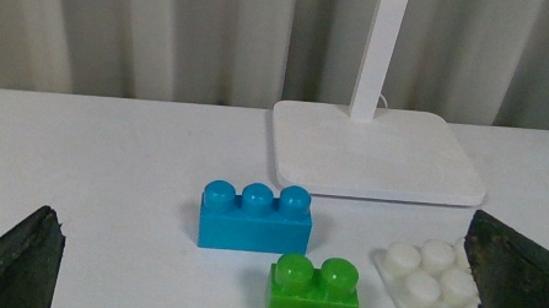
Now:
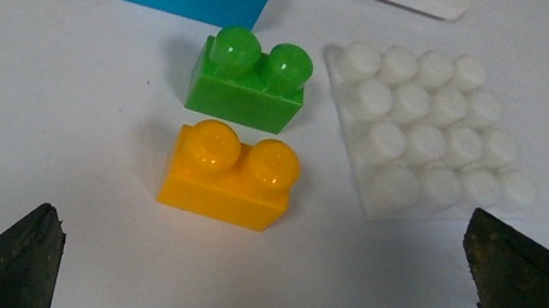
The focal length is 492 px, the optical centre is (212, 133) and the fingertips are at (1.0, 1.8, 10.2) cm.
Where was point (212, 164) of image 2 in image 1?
out of view
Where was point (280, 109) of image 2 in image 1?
out of view
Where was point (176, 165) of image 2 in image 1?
out of view
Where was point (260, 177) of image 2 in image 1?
out of view
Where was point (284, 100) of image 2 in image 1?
[343, 304]
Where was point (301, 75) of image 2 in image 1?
[349, 281]
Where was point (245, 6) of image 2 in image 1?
[295, 234]
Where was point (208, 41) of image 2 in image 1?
[271, 267]
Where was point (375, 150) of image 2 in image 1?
out of view
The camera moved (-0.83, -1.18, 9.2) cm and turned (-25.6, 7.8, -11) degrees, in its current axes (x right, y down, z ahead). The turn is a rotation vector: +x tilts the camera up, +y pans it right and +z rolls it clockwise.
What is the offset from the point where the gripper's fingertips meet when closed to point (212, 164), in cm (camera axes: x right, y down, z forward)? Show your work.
In image 1: out of view, so can't triangulate
Estimated depth ≈ 23.0 cm
Right of the camera = (x - centre x) · depth / focal length = (212 - 212) · 23.0 / 492 = 0.0 cm
Down from the camera = (y - centre y) · depth / focal length = (164 - 133) · 23.0 / 492 = 1.4 cm
From the fingertips = (right, down, depth) - fingertips = (0.0, 1.4, 23.0) - (1.0, 1.8, 10.2) = (-1.0, -0.4, 12.8) cm
Would closing now pinch that exact spot? no
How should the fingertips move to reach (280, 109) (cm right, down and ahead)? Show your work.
In image 1: out of view, so can't triangulate
Estimated depth ≈ 29.2 cm
Right of the camera = (x - centre x) · depth / focal length = (280 - 212) · 29.2 / 492 = 4.0 cm
Down from the camera = (y - centre y) · depth / focal length = (109 - 133) · 29.2 / 492 = -1.4 cm
From the fingertips = (right, down, depth) - fingertips = (4.0, -1.4, 29.2) - (1.0, 1.8, 10.2) = (3.0, -3.2, 19.0) cm
Would closing now pinch that exact spot? no
